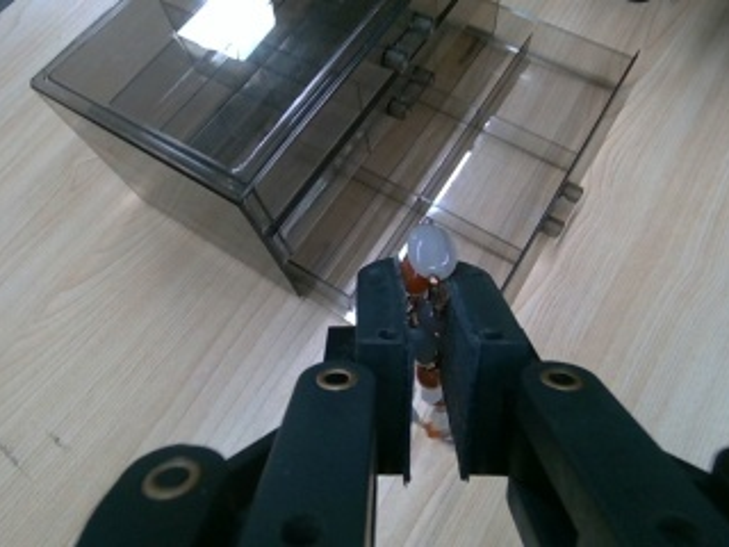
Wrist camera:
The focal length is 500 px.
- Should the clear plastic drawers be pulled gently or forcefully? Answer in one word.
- Gently
- How far into the scene is the surface at 338,431, counting from the camera? Tell me briefly.
- Roughly 2.5 inches.
- Compare the depth of the small beaded trinket @ 427,299 and the drawer @ 479,172; which is closer to the camera? Tell me briefly.
- The small beaded trinket is nearer the lens.
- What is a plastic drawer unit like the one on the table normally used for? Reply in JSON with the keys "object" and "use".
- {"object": "plastic drawer unit", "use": "storing and organizing small items"}
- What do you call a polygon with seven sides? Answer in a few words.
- A heptagon
- which of the surface at 652,85 and the surface at 534,438 does the camera see from farther away
Tell me briefly.
- The surface at 652,85 is further away.
- Which of the surface at 213,413 and the surface at 108,520 is at the greater distance from the camera? Tell me briefly.
- The surface at 213,413 sits farther back.
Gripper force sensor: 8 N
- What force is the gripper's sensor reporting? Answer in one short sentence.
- The gripper's sensor is reporting 8 N.
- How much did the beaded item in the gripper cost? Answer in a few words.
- Can't tell from the photo.
